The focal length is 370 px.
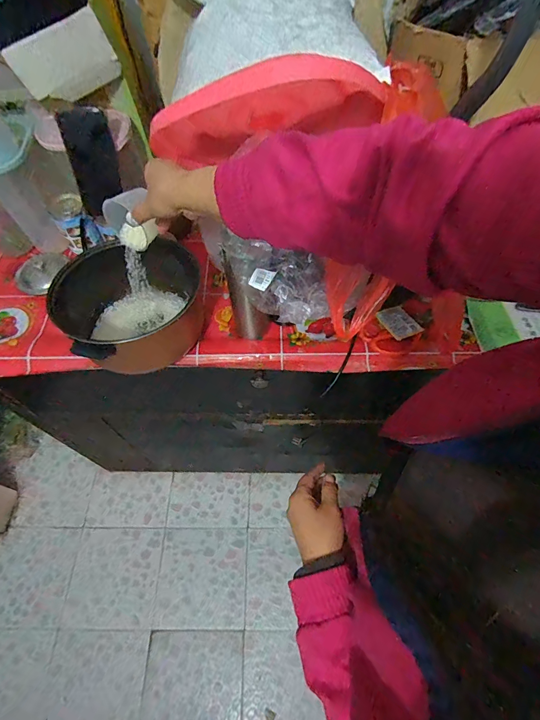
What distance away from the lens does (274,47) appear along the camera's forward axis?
1.517 feet

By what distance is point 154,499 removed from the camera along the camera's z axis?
53.40 inches

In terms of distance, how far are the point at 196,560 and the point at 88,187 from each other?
1.158 metres

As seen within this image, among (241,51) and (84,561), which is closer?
(241,51)

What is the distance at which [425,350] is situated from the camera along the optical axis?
63.0cm

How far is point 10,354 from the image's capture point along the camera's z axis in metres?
0.645

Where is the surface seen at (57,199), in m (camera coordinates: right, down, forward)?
(-0.412, -0.310, 0.706)

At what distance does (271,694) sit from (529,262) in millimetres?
1326

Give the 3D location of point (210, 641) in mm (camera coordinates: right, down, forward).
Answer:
(-185, 874, 1136)

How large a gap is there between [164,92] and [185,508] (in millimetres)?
1226

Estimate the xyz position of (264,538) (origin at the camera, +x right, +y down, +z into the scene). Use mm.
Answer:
(-20, 626, 1283)

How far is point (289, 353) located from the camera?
63.4 cm

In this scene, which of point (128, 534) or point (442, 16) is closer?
point (442, 16)

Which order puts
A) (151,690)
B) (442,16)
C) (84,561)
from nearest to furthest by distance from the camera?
(442,16)
(151,690)
(84,561)

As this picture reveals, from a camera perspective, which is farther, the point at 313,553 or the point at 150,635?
the point at 150,635

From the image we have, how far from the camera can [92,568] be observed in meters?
1.279

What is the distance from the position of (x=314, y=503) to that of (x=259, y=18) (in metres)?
0.609

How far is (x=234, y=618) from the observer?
116.2 cm

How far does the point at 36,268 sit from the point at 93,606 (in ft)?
3.692

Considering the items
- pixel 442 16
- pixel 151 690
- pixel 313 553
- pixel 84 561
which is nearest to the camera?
pixel 313 553

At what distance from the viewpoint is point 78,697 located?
3.573 feet

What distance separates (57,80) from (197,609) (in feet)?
4.504

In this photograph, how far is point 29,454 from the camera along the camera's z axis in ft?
4.588
